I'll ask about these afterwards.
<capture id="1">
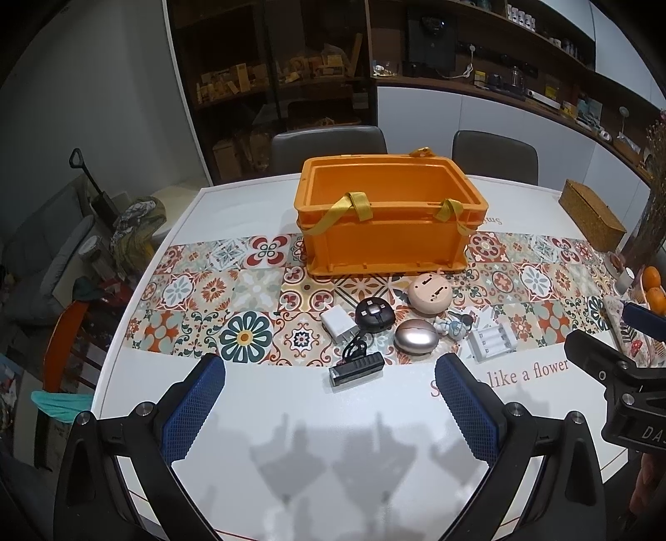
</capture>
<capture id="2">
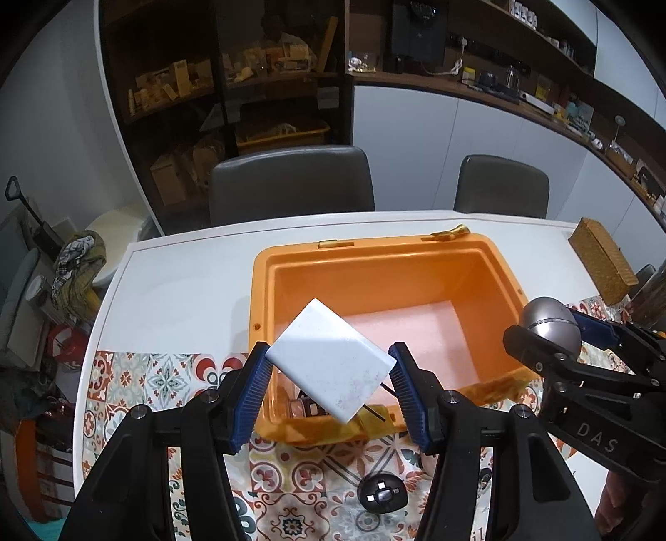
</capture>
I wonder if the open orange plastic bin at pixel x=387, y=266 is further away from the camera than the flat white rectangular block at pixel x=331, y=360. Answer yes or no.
yes
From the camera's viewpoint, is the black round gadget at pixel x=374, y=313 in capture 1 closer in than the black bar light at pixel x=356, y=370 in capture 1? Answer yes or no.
no
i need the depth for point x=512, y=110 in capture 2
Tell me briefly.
Roughly 670 mm.
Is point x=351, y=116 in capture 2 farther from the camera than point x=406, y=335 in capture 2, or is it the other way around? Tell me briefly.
It's point x=351, y=116 in capture 2.
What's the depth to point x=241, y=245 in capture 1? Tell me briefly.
Approximately 529 mm.
